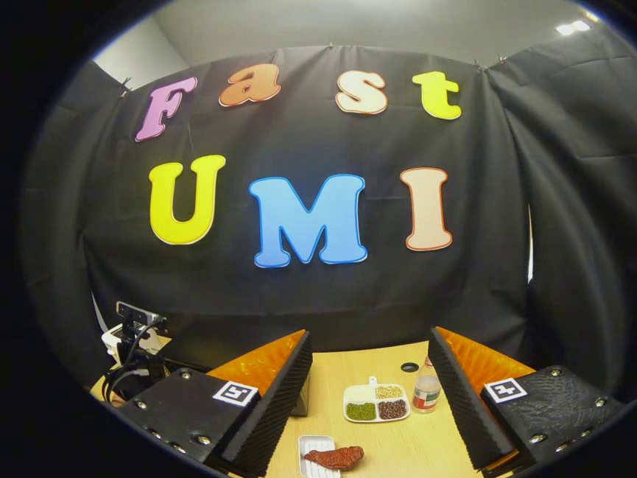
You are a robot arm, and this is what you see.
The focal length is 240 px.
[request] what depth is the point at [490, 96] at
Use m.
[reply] 0.600
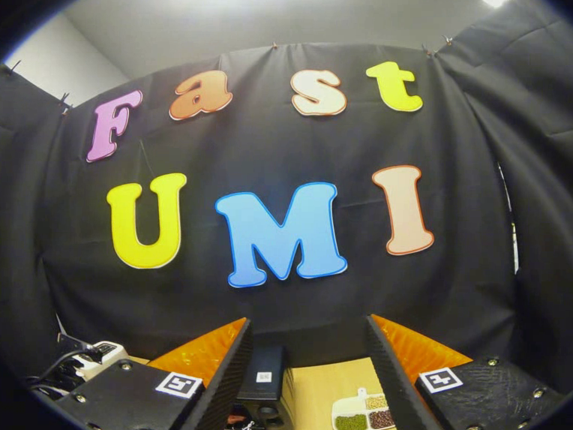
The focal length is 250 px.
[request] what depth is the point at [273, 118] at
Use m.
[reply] 0.690
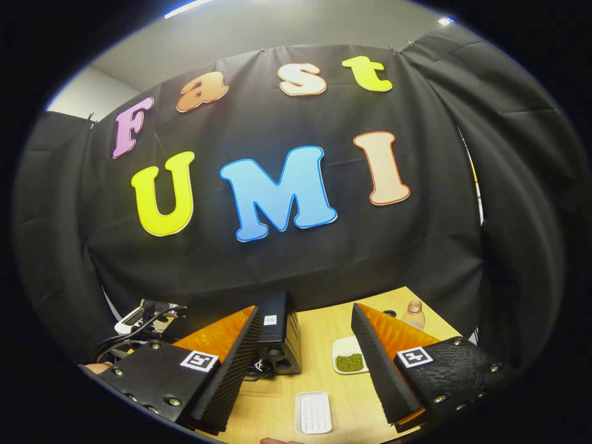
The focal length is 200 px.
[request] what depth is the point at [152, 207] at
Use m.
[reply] 0.603
